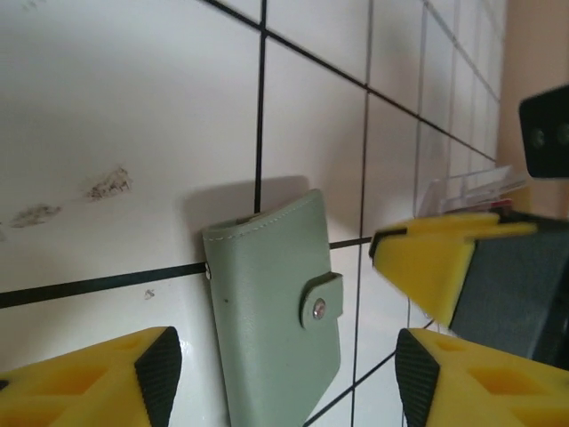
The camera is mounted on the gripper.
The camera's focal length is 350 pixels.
- How far is the card holder at (266, 310) from pixel (113, 122) (metres)? Format: JSON
- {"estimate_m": 0.086}
- depth of the card holder at (266, 310)
Give it in metres. Format: JSON
- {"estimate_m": 0.139}
- Okay, pixel (272, 82) versus pixel (113, 122): which one's closer to the camera? Format: JSON
- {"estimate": "pixel (113, 122)"}
- Where along the depth axis is pixel (522, 24), counting from the camera (metres)? Format: JSON
- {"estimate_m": 0.632}
- Let me know the depth of pixel (368, 334). Give it in metres. Format: JSON
- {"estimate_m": 0.253}
- What's the distance from my viewpoint to pixel (354, 168) (metres)? Format: JSON
- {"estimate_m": 0.222}
- Check whether the distance from the camera to pixel (406, 239) is below 0.1 m. Format: JSON
- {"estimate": false}
- How far away does pixel (481, 158) sit from the point where this was shot (metres)? Format: JSON
- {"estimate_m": 0.520}
